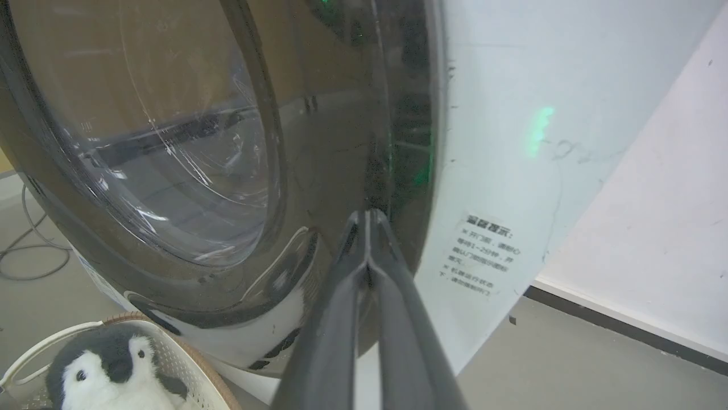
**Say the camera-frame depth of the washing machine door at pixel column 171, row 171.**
0.33 meters

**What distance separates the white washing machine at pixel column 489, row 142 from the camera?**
0.13 meters

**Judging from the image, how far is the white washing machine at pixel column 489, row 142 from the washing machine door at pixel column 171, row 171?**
0.35 meters

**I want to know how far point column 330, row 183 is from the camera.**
0.14 meters

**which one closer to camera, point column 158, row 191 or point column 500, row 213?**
point column 500, row 213

